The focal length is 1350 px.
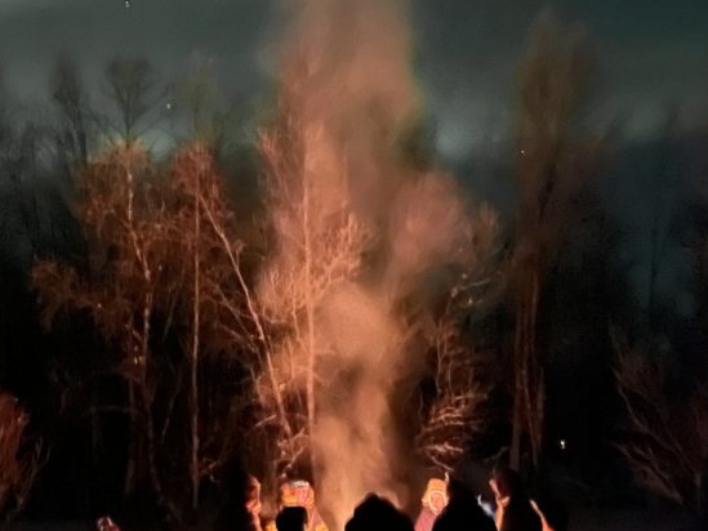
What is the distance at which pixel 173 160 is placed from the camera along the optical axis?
26.3m

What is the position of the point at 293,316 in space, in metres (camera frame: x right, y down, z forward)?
(-1.05, 0.88, 23.37)

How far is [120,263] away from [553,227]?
9.57 metres

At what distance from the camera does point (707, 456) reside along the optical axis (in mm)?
22035

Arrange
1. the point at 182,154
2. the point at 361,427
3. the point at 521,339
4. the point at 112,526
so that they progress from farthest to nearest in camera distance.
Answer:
1. the point at 521,339
2. the point at 182,154
3. the point at 361,427
4. the point at 112,526

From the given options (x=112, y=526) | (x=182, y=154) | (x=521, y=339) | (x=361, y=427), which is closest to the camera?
(x=112, y=526)

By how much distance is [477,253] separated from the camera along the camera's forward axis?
24542 mm

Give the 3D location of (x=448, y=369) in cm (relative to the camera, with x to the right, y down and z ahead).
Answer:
(171, 189, 2478)

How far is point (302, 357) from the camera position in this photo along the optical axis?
23.5 meters

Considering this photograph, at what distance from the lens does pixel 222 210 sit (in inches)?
1031

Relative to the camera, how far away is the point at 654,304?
1577 inches

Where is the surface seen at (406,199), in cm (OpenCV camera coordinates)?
(90, -114, 2319)

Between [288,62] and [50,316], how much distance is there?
27.1ft

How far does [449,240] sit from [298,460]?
15.5ft

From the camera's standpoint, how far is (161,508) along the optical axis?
28497mm

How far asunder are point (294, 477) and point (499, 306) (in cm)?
1015

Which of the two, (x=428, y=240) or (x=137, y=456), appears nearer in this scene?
(x=428, y=240)

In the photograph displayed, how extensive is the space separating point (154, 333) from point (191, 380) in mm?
1848

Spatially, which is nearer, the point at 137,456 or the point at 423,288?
the point at 423,288

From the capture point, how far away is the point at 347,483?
21.4 meters

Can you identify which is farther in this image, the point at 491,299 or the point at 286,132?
the point at 491,299

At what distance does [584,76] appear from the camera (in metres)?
28.2

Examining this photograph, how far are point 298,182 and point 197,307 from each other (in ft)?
19.9
